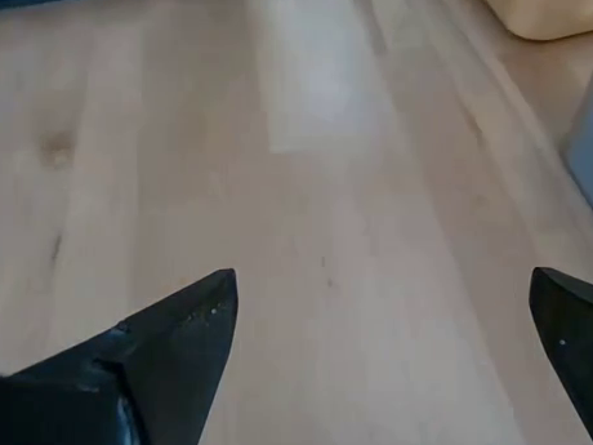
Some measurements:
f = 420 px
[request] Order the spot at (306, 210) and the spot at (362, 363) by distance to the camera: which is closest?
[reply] the spot at (362, 363)
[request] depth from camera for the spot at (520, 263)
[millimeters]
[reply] 214 millimeters
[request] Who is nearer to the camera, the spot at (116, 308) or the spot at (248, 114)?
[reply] the spot at (116, 308)
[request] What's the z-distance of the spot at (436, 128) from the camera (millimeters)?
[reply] 278 millimeters
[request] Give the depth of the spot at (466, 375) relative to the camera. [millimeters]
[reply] 191 millimeters
